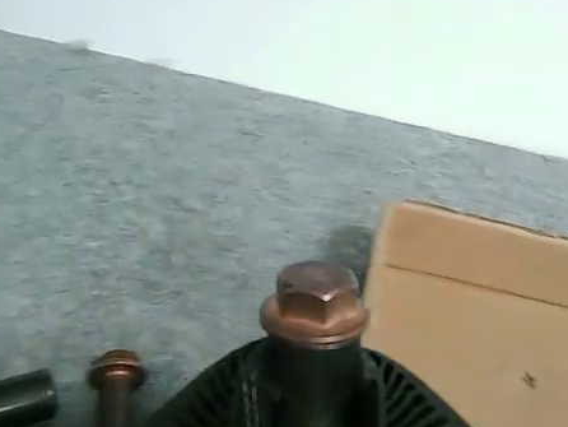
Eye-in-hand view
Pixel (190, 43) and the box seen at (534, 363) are 33.1 cm apart.
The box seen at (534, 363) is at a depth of 25.7 cm.
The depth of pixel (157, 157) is 36.0 cm.
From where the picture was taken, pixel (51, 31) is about 46.7 cm away.
